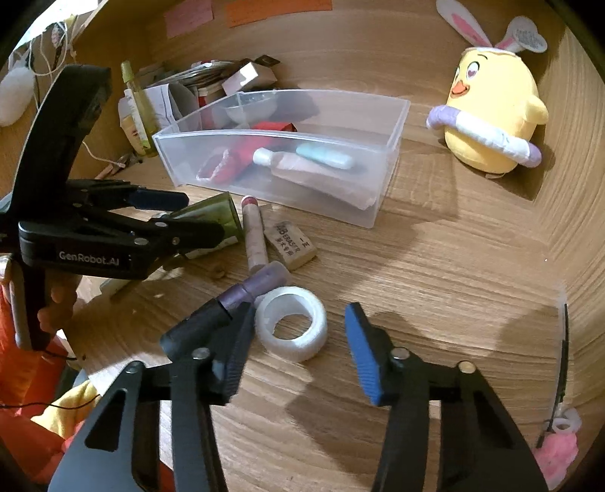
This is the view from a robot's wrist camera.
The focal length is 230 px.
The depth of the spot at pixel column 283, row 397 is 10.9 cm.
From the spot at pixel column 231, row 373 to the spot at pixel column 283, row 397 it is 5.6 cm.
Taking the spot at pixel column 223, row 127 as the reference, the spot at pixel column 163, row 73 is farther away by 7.6 cm.
